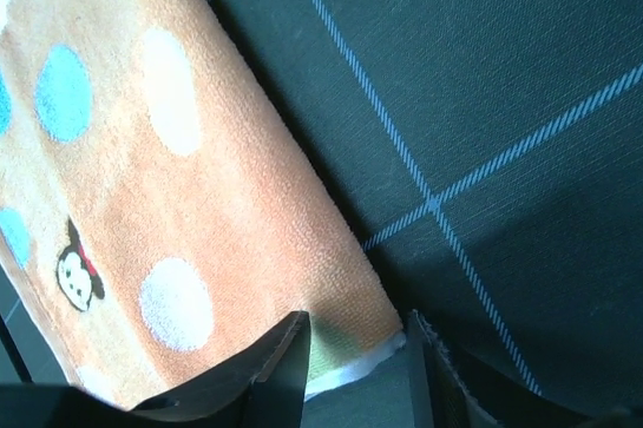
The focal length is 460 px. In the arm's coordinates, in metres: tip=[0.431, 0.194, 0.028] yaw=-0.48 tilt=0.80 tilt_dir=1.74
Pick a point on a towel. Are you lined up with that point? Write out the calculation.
Towel: pixel (163, 221)
Going straight down, the gripper lands at: (364, 319)
Error right in the image ≈ -0.107 m
Error up in the image ≈ 0.022 m
Image right, in the arm's axes = (cos(yaw), sin(yaw)) = (cos(-0.48), sin(-0.48)) = (0.887, -0.462)
Image up, in the arm's axes = (-sin(yaw), cos(yaw)) = (0.462, 0.887)
Move = error right * image right + error up * image up = -0.107 * (0.887, -0.462) + 0.022 * (0.462, 0.887) = (-0.085, 0.069) m
New position = tip + move = (0.431, 0.194) + (-0.085, 0.069) = (0.346, 0.263) m
Length of the move = sqrt((-0.085)^2 + 0.069^2) = 0.109 m
Lined up (within 0.02 m)? 0.109 >= 0.02, so no
